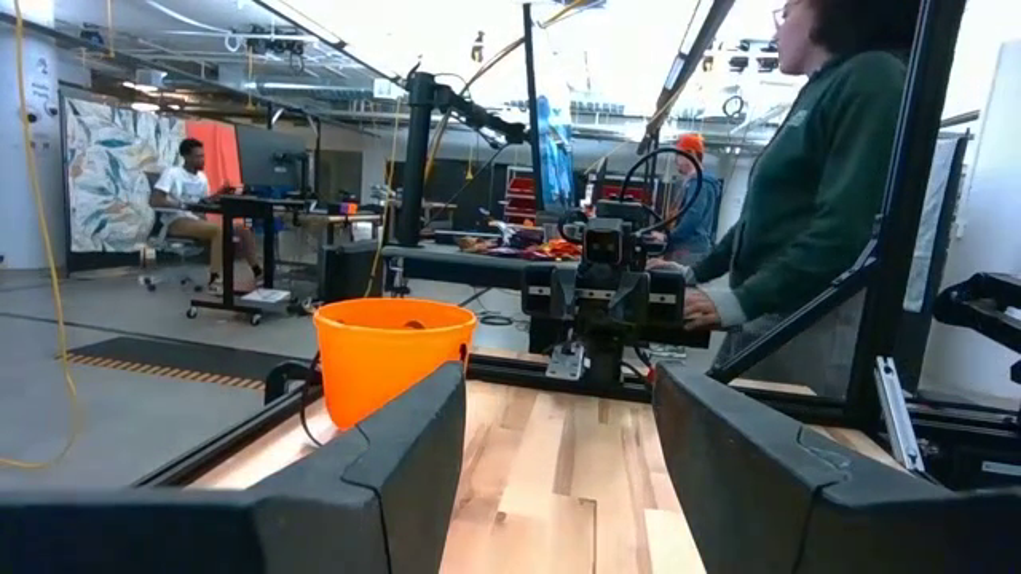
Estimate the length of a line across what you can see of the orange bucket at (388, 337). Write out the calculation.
Actual span ≈ 15.5 cm
Edge pixels: (323, 368), (469, 347)
Apparent span = √((469 − 323)² + (368 − 347)²) = 148 px
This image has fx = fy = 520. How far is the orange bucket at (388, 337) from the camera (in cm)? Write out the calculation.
Depth = focal length × actual span ÷ apparent span = 520 × 15.5 ÷ 148 = 54.5 cm
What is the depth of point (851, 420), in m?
0.72
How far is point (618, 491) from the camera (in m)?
0.51
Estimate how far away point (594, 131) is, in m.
4.69
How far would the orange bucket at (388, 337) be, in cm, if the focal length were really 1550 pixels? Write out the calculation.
Depth = focal length × actual span ÷ apparent span = 1550 × 15.5 ÷ 148 = 162.3 cm
